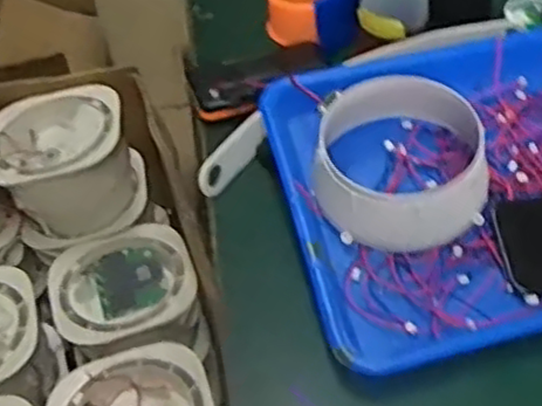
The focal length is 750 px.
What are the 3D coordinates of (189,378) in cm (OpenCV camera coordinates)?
(-7.3, 15.7, 68.4)

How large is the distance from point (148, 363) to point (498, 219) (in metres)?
0.344

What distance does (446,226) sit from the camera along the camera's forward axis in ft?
1.692

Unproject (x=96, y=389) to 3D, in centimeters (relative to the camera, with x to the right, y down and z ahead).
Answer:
(-15.3, 16.5, 68.4)

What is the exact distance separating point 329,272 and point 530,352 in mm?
148

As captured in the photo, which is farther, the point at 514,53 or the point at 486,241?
the point at 514,53

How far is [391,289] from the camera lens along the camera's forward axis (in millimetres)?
509

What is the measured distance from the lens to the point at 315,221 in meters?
0.534

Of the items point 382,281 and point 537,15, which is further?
point 537,15

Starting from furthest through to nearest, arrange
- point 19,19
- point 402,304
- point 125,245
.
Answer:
point 19,19 → point 125,245 → point 402,304

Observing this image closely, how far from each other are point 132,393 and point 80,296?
13.1 cm

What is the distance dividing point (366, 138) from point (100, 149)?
1.040 ft

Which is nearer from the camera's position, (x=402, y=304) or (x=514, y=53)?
(x=402, y=304)

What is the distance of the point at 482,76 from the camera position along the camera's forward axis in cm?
59.8

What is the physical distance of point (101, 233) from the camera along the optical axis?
82.5 centimetres

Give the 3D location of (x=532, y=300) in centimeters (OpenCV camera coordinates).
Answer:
(17.4, 6.5, 48.8)

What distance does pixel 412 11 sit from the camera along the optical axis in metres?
0.643

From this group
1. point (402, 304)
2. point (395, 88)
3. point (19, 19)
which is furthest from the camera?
point (19, 19)

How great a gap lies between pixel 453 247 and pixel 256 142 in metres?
0.188

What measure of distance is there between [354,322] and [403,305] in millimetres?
39

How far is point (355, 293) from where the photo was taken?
506mm

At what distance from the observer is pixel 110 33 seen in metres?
1.451

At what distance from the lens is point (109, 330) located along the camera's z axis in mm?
737
